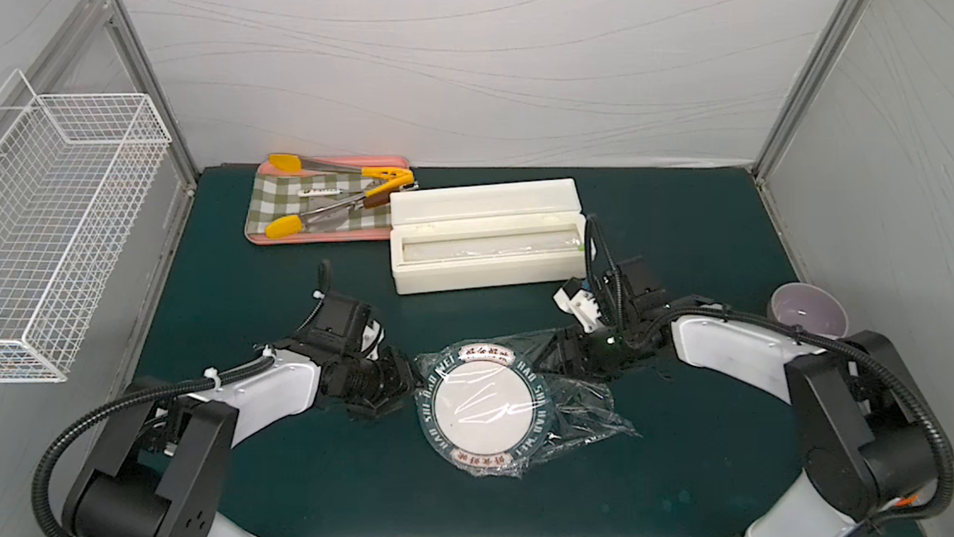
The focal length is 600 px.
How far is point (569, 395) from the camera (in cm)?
92.4
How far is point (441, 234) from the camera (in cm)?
103.1
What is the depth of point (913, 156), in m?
0.881
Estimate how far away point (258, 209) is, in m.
1.146
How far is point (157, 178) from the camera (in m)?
0.778
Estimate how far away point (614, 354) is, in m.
0.795
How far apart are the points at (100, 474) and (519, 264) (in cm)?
67.7
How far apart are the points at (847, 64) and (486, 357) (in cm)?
79.1
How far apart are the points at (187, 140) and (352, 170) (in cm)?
32.6
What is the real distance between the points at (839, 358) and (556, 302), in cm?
41.5
